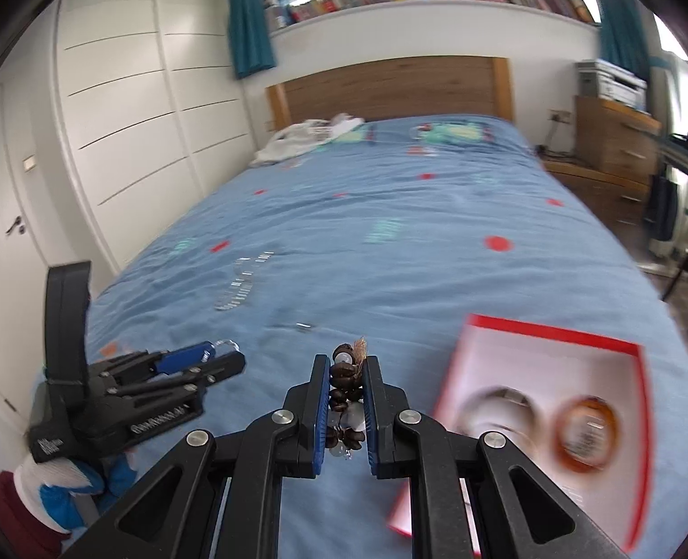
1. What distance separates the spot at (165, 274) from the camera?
52.4 cm.
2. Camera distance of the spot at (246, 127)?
180.1 cm.
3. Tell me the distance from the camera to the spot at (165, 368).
18.2 cm.
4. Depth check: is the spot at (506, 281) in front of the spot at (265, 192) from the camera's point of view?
Yep.
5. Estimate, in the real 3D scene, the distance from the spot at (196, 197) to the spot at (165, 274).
113.1 cm.
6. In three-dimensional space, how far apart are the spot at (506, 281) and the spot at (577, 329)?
11.8 cm.
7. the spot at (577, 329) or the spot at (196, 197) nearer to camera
The spot at (577, 329).
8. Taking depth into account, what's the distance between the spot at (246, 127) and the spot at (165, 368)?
212.6 cm.
